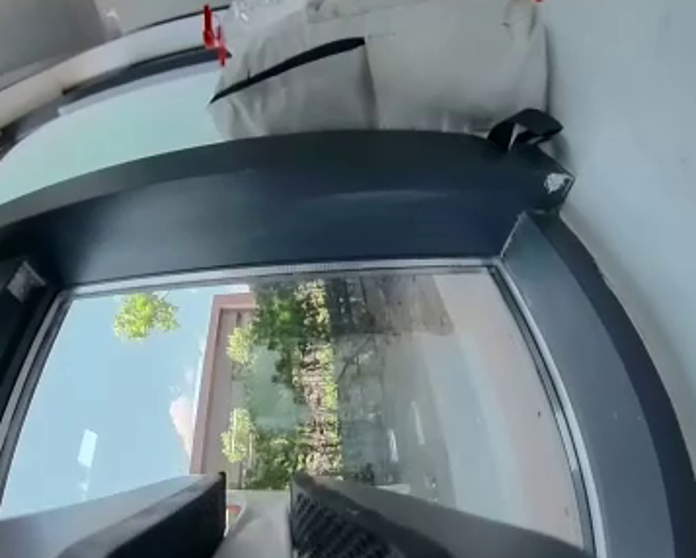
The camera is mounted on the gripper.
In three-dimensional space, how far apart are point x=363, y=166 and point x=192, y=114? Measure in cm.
81.8 centimeters.
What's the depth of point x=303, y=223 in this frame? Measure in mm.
294 millimeters.
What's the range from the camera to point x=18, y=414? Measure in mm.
169 millimeters.
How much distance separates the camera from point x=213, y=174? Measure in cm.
23.7 centimeters.
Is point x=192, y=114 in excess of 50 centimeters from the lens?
Yes.
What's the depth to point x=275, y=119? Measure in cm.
32.0 centimeters.
